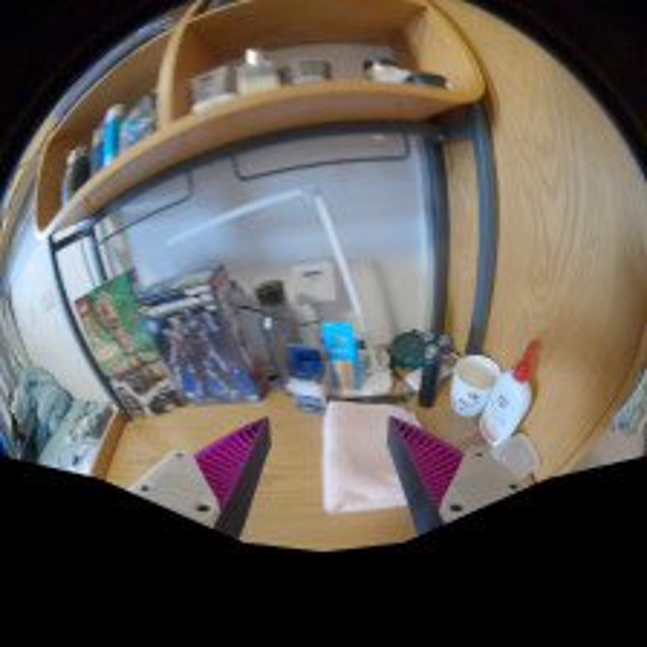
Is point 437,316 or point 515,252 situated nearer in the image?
point 515,252

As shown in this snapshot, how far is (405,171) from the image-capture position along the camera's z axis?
0.477 m

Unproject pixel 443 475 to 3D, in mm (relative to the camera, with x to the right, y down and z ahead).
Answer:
(50, 64, 82)

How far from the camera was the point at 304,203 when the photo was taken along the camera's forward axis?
20.03 inches

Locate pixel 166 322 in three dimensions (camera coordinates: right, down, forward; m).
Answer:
(-0.304, -0.001, 0.419)

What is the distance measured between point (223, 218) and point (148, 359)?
0.368 metres

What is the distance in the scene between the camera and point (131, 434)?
0.470m

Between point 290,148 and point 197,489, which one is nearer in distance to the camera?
point 197,489

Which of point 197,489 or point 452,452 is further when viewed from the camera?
point 452,452

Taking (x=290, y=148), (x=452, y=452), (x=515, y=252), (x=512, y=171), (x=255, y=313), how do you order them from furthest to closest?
1. (x=255, y=313)
2. (x=290, y=148)
3. (x=515, y=252)
4. (x=512, y=171)
5. (x=452, y=452)

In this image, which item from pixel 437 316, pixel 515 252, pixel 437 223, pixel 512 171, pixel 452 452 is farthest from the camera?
pixel 437 316

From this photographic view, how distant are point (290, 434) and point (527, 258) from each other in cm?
52.1

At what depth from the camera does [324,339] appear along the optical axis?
463 millimetres

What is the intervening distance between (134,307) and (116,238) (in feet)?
0.856

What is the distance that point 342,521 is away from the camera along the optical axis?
29.4 cm

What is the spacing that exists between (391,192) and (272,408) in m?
0.552

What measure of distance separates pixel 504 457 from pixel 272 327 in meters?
0.483

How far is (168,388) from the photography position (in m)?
0.526

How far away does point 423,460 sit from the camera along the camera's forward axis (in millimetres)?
97

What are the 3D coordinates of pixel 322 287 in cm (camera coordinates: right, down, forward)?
(-0.4, -7.8, 55.2)

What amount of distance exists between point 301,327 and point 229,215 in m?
0.332

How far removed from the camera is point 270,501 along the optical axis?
33.8 centimetres

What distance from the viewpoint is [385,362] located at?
0.548 metres
